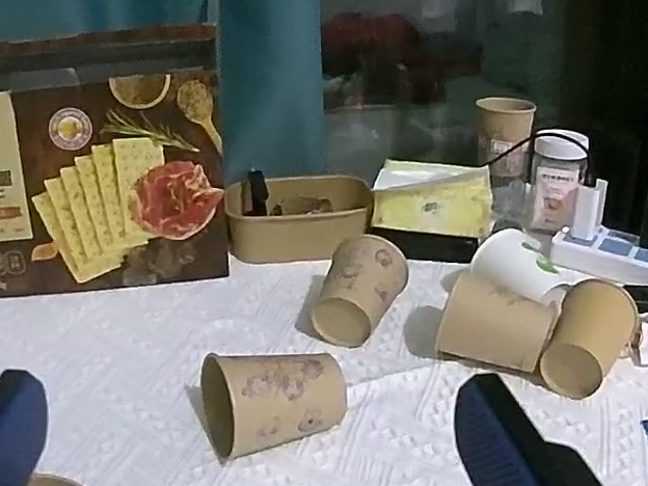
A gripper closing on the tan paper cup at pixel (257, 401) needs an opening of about sixty millimetres.
